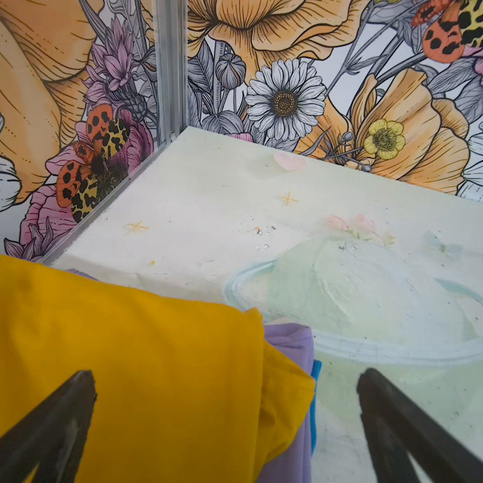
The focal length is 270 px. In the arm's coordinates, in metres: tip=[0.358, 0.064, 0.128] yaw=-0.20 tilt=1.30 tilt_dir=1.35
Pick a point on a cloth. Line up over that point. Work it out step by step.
Cloth: at (203, 401)
Going straight down, the gripper lands at: (216, 427)
Offset right in the picture ≈ -0.006 m
Offset up in the picture ≈ 0.010 m
Picture right, in the arm's axes = (cos(yaw), sin(yaw)) = (cos(-0.20), sin(-0.20)) = (0.980, -0.199)
Picture up, in the arm's axes = (-sin(yaw), cos(yaw)) = (0.199, 0.980)
Move = offset right × picture right + offset up × picture up = -0.006 × (0.980, -0.199) + 0.010 × (0.199, 0.980) = (-0.004, 0.011) m
Goal = tip + move = (0.358, 0.064) + (-0.004, 0.011) = (0.354, 0.075) m
Length of the move = √((-0.004)² + 0.011²) = 0.012 m
Lined up before moving (within 0.02 m)? 0.012 < 0.02, so yes
